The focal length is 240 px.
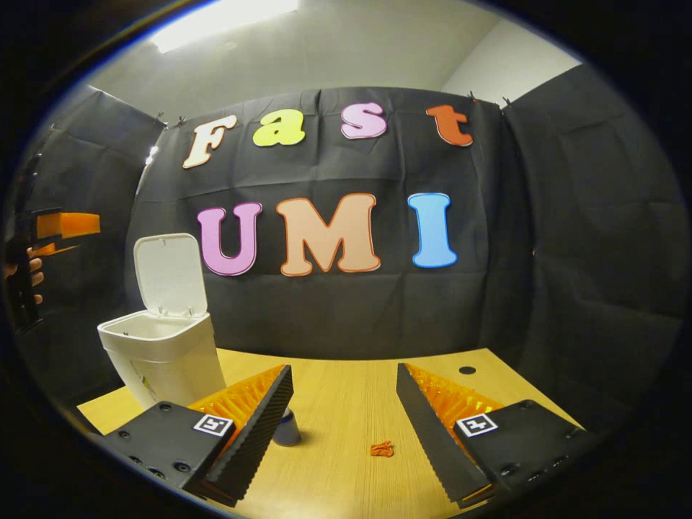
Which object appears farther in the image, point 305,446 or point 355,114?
point 355,114

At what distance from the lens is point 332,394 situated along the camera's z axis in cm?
49.8

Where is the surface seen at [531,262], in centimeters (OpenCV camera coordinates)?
(80.9, -1.4, 80.6)

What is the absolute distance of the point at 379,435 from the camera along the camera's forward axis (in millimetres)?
333

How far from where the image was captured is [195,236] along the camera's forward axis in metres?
0.847

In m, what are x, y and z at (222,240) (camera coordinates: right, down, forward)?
(-0.492, -0.098, 0.859)

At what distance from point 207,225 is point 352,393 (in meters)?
0.873

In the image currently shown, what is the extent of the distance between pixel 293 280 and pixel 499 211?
0.890 metres

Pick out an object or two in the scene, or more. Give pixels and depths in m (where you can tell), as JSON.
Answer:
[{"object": "bin", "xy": [165, 357]}, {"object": "lid", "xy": [171, 274]}, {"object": "wooden table", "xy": [349, 389], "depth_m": 0.523}, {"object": "small orange scrap", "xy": [382, 449], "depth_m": 0.285}, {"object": "pop can", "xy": [286, 427], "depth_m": 0.290}]

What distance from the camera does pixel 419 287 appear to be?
79.9cm

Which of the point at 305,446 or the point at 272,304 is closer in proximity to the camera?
the point at 305,446

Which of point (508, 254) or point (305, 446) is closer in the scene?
point (305, 446)

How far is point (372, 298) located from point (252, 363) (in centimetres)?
48.2

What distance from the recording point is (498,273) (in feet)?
2.623

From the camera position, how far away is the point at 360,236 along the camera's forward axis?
0.830 meters

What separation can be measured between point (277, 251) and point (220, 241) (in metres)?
0.259

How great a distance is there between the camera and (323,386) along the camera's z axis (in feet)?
1.768

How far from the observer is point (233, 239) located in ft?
2.815
